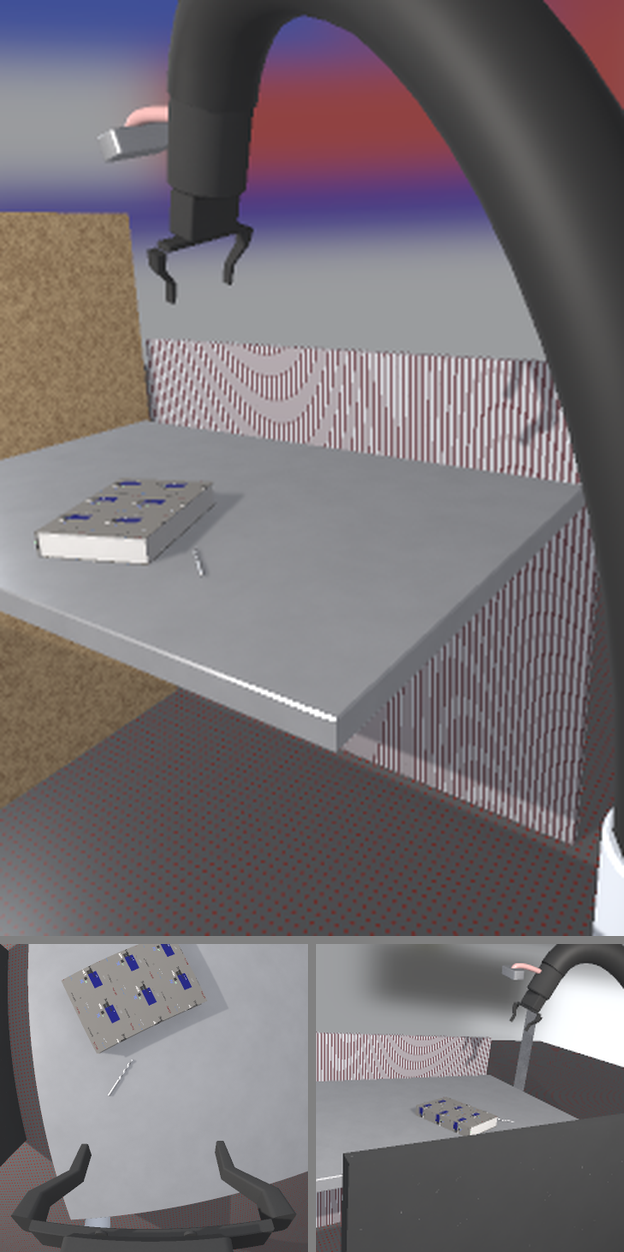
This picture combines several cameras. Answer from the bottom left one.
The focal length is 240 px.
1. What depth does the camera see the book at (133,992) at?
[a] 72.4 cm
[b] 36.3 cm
b
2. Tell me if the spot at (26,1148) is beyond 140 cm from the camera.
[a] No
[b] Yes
a
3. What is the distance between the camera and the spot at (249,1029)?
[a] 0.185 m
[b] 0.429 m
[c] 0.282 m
b
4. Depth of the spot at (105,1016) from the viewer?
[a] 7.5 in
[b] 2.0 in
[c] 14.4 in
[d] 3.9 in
c
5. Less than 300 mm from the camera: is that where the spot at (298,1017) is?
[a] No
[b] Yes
a
